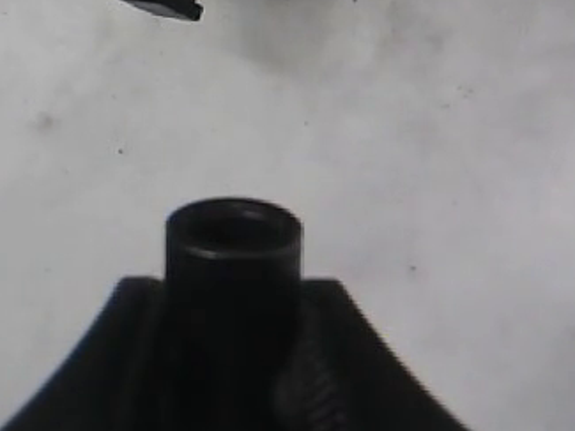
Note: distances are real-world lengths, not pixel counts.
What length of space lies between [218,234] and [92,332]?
21 millimetres

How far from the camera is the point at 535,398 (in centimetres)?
31.2

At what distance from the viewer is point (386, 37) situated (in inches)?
12.79

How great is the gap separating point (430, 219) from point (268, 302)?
220mm

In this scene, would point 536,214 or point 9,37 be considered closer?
point 536,214

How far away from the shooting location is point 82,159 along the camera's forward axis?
0.339 metres

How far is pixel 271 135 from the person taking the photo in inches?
12.97

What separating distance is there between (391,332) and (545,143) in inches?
3.43

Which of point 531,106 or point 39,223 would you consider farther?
point 39,223

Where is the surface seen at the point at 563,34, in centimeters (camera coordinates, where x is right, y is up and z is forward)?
(10.0, 6.6, 31.6)

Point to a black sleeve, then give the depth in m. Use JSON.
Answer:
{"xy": [234, 248], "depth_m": 0.107}

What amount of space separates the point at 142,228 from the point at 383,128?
0.100 m

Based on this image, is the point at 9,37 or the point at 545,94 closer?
the point at 545,94

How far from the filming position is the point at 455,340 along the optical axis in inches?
12.48

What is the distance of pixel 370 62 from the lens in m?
0.325

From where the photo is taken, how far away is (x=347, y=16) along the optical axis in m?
0.327

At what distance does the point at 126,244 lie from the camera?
33.5cm

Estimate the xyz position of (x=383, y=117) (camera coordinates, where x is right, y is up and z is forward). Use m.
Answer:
(0.036, 0.037, 0.324)
